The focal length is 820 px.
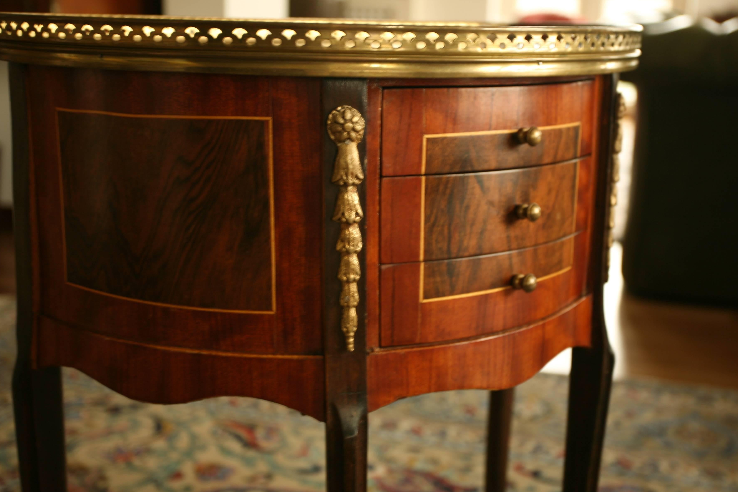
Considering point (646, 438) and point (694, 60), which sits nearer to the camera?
point (646, 438)

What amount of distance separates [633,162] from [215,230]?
7.96 feet

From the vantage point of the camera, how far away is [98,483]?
1754 millimetres

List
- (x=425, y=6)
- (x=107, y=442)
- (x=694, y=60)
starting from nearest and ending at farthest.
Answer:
(x=107, y=442), (x=694, y=60), (x=425, y=6)

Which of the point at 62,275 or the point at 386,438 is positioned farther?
the point at 386,438

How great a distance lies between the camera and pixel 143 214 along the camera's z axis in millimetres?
896

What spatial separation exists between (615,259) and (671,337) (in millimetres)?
998

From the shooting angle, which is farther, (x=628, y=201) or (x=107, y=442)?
(x=628, y=201)

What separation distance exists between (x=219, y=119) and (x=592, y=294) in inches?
22.6

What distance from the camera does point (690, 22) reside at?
9.11ft

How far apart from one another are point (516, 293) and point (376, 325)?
0.61ft

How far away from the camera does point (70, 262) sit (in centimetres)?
98

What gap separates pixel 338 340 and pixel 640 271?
2347mm

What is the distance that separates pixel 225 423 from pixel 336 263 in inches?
50.1

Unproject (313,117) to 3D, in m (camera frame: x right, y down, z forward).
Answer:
(-0.06, -0.13, 0.83)

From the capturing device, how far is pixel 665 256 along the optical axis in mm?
2953

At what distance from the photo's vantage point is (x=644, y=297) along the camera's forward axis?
10.0ft

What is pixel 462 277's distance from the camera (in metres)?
0.93

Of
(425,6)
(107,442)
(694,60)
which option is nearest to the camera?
(107,442)

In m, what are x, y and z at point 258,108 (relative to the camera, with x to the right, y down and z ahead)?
(-0.11, -0.14, 0.84)

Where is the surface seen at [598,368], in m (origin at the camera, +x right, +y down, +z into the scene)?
(0.33, 0.17, 1.17)

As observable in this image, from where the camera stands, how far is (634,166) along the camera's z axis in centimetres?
297

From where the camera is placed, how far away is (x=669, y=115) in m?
2.84
